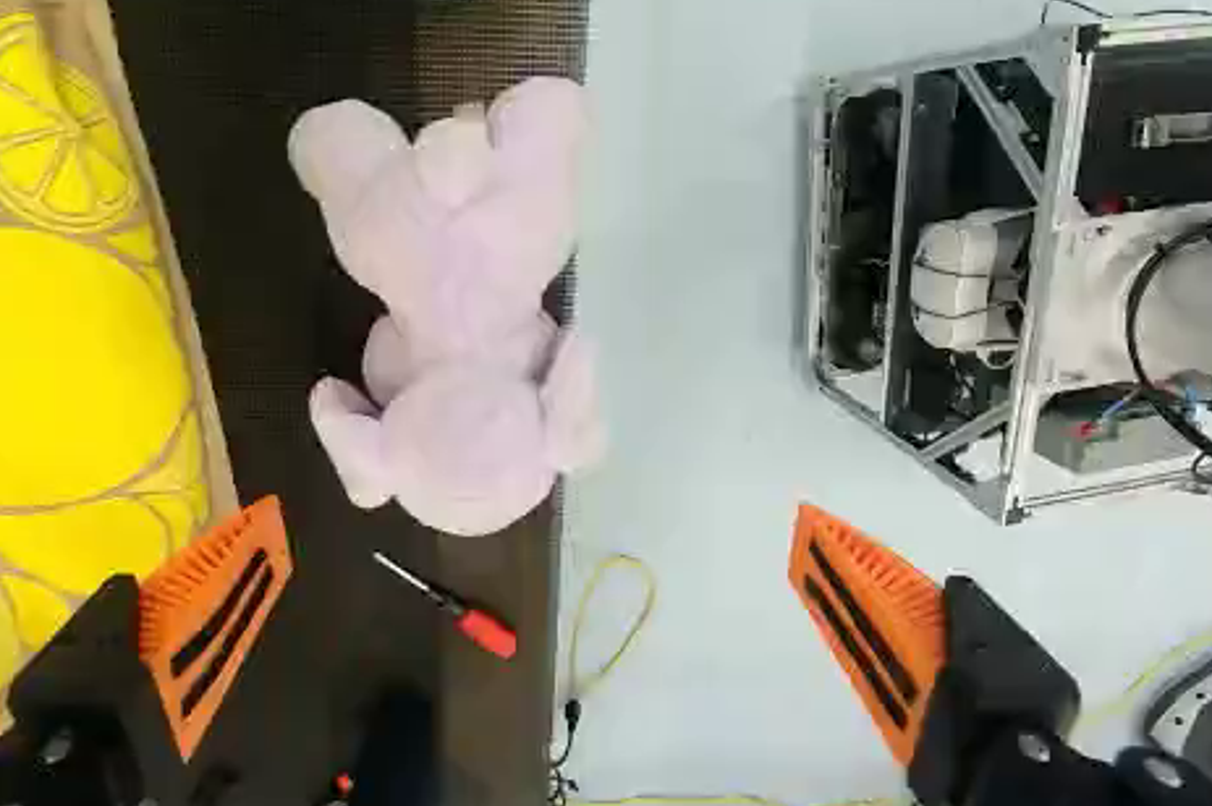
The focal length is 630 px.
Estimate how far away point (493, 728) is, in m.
0.67
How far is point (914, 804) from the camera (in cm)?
174.1
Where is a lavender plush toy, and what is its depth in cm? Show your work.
Location: (448, 226)
Edge pixels: (436, 123), (469, 536)
Span in pixels = sqrt((469 - 436)^2 + (536 - 123)^2) = 414 px
Actual span: about 23.3 cm
Depth = focal length * actual span / span in pixels = 630 * 23.3 / 414 = 35.5 cm
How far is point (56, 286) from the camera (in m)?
0.37
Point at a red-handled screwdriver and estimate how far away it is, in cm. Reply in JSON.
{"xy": [477, 626], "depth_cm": 59.7}
